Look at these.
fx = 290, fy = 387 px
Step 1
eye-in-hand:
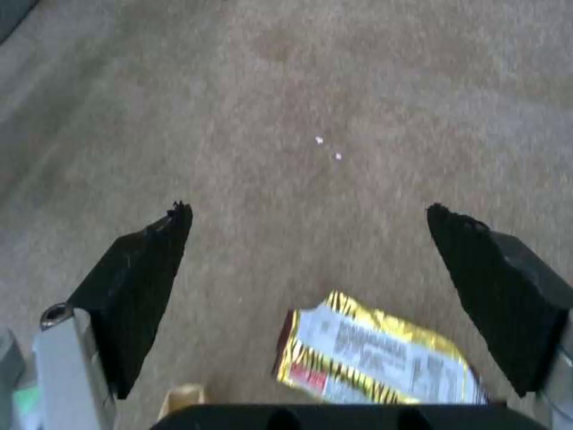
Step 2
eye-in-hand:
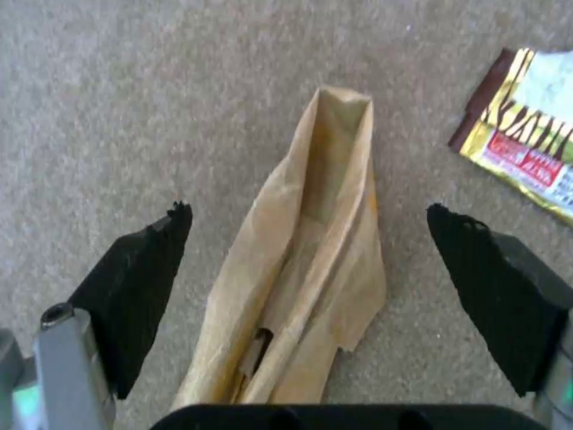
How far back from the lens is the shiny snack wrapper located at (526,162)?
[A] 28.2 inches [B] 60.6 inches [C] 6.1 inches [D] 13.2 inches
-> C
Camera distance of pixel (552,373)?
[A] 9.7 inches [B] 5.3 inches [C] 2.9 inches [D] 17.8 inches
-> C
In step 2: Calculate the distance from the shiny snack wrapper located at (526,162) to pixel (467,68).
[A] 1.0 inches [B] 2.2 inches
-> B
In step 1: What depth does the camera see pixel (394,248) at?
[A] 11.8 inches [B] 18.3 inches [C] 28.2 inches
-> A
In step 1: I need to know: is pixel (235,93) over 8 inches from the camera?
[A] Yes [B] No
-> A
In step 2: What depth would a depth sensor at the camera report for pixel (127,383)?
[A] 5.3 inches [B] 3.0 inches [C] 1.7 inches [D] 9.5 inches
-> B
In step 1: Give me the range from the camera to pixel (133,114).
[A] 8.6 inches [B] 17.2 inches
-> B
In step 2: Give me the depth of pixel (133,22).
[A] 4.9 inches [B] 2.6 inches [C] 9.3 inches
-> C
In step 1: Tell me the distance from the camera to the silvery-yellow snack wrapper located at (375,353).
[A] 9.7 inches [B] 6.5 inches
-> A
